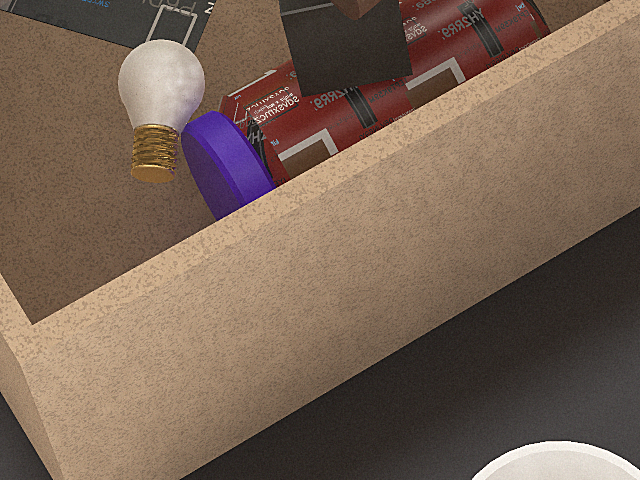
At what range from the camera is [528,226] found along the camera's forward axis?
71.3cm

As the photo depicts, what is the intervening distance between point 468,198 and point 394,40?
0.243 ft

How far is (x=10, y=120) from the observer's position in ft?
2.567

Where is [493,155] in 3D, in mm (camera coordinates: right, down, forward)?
(56, -27, 636)

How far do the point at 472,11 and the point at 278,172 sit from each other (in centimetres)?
9.6

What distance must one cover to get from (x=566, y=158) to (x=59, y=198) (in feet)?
0.685

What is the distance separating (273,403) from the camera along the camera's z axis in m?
0.712

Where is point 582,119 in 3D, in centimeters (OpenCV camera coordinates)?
(8.8, -4.0, 65.5)

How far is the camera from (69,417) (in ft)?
2.010

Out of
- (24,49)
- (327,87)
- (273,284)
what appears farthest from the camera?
(24,49)

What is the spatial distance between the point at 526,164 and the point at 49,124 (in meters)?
0.217

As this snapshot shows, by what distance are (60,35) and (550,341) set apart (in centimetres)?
23.6

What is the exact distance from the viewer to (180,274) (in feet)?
1.875

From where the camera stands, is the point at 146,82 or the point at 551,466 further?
the point at 146,82

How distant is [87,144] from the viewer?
0.778 m

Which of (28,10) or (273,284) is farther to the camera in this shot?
(28,10)

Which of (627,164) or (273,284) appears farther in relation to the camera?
(627,164)

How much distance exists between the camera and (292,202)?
1.905ft

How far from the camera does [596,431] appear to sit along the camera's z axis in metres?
0.729

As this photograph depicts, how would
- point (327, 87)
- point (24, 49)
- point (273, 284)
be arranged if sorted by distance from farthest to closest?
point (24, 49), point (327, 87), point (273, 284)

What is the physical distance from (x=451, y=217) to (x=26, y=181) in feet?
0.641

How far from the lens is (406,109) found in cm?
71.6

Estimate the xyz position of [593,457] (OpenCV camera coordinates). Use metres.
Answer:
(0.086, 0.068, 0.613)
